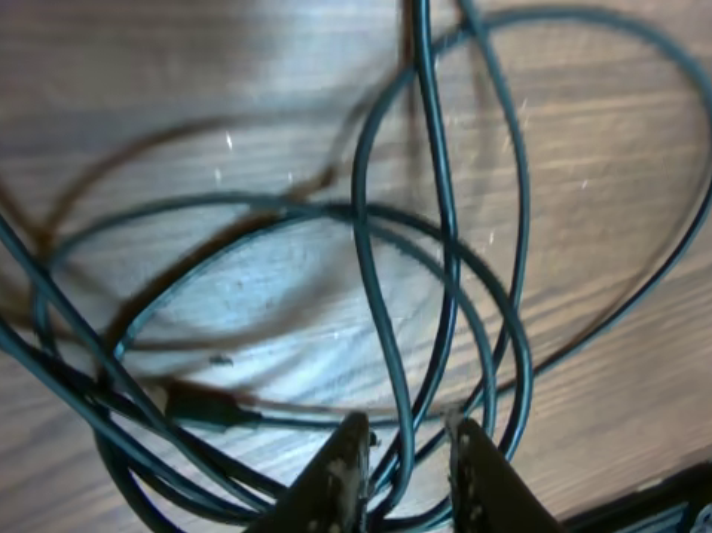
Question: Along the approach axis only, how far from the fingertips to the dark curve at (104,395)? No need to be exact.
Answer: 5 centimeters

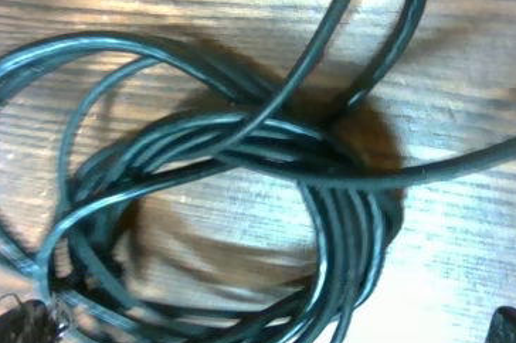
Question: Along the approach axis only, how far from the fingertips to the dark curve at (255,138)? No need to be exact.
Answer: 5 centimeters

